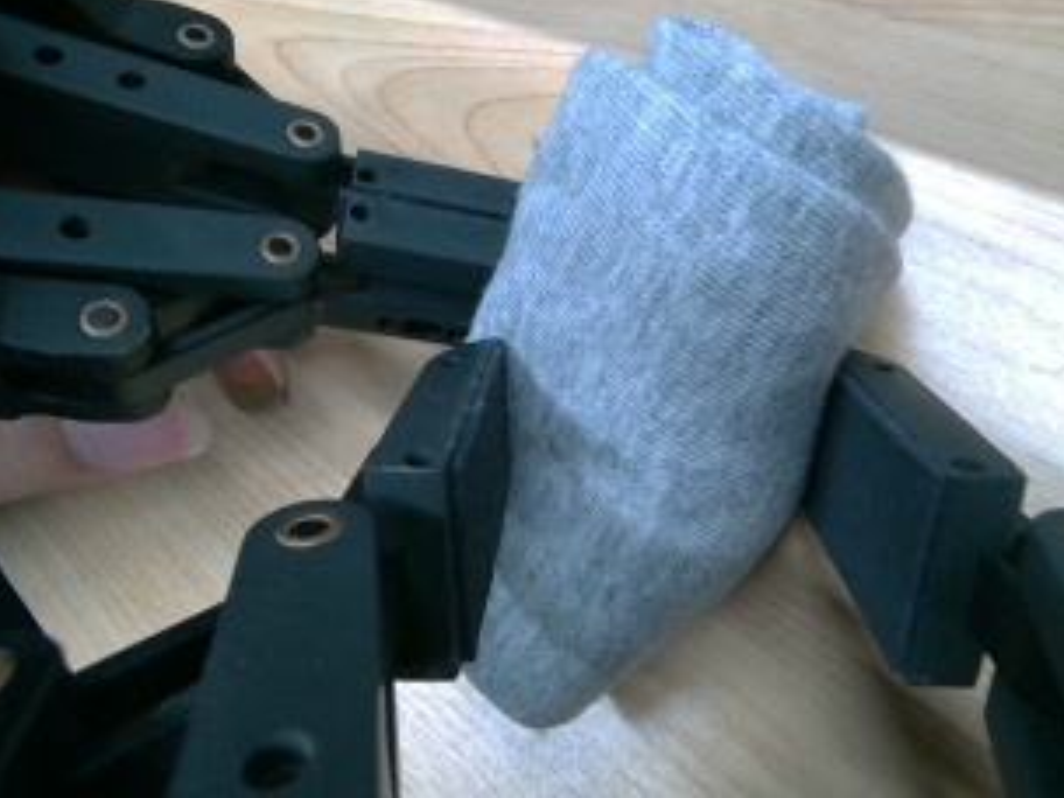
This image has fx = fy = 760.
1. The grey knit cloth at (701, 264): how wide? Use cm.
4.1 centimetres.
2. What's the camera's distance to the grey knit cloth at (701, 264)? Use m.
0.074 metres.
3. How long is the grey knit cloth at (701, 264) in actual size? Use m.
0.076 metres.
